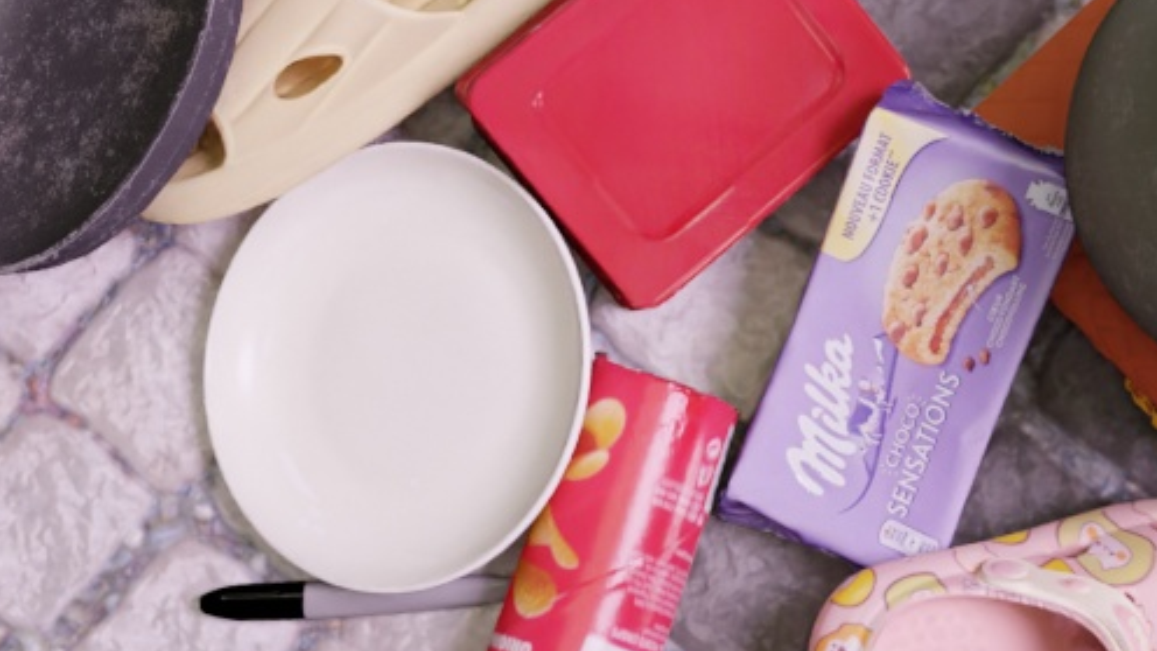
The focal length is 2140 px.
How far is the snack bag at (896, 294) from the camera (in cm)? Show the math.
Edges: (989, 122), (824, 552)
Physical span ≈ 18.6 cm
Span in the image = sqrt((989 - 824)^2 + (552 - 122)^2) = 461 px
Depth = focal length * physical span / span in the image = 2140 * 18.6 / 461 = 86.3 cm
